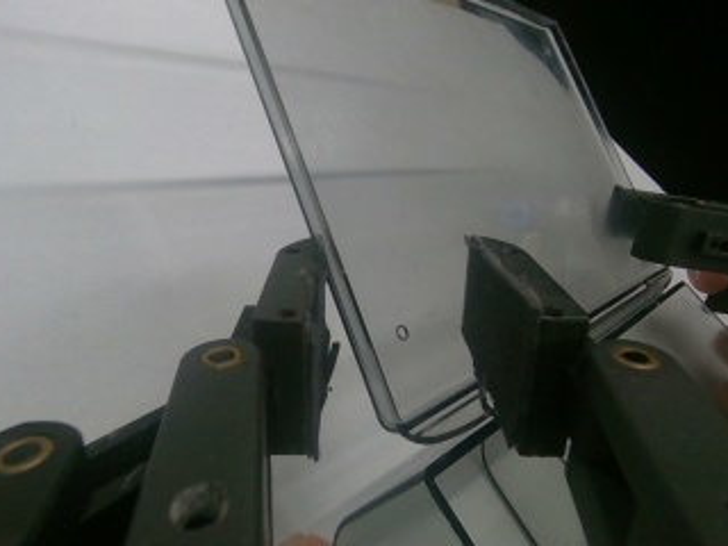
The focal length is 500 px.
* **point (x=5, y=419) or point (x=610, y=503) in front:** Point (x=610, y=503).
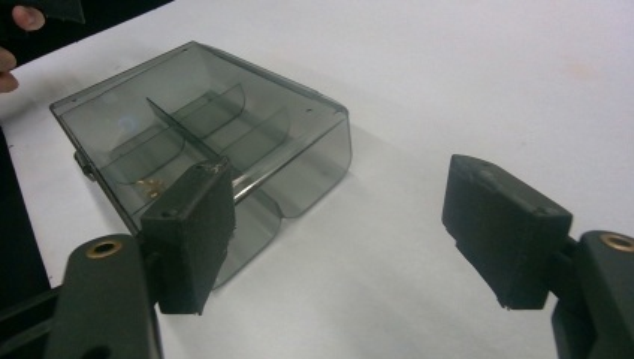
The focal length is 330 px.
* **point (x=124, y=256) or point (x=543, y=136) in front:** Point (x=124, y=256).
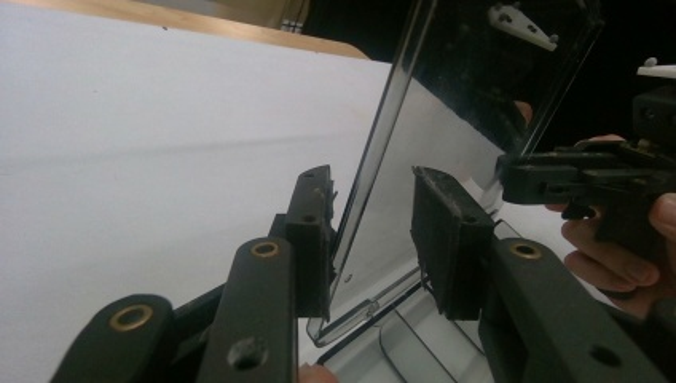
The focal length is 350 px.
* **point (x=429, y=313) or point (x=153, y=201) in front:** Point (x=153, y=201).
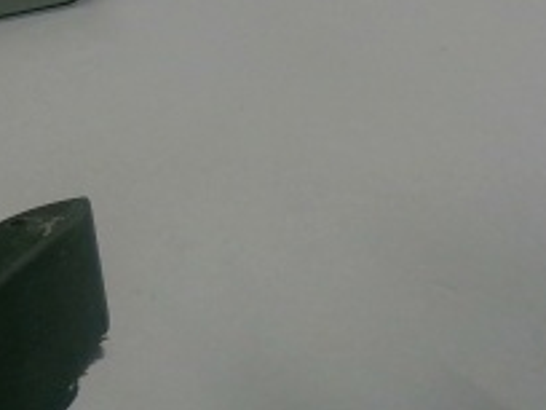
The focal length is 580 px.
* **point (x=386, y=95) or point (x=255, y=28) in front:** Point (x=386, y=95).
